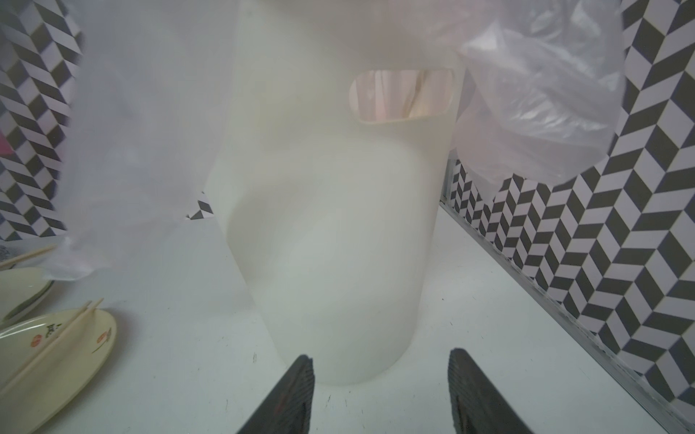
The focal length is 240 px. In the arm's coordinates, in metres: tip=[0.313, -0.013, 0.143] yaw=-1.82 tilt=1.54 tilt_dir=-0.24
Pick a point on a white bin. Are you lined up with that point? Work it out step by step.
White bin: at (330, 225)
Going straight down, the gripper lands: below the picture
Gap right in the picture ≈ -0.020 m
Gap up in the picture ≈ 0.054 m
Picture right, in the arm's axes = (cos(yaw), sin(yaw)) = (cos(-1.82), sin(-1.82)) = (-0.247, -0.969)
Picture up, in the arm's axes = (-sin(yaw), cos(yaw)) = (0.969, -0.247)
Move = gap right · picture right + gap up · picture up = -0.020 · (-0.247, -0.969) + 0.054 · (0.969, -0.247) = (0.057, 0.006) m
New position = tip + move = (0.313, -0.013) + (0.057, 0.006) = (0.370, -0.007) m
Length of the move = √(0.057² + 0.006²) = 0.057 m
Lined up (within 0.02 m)? 0.057 ≥ 0.02, so no
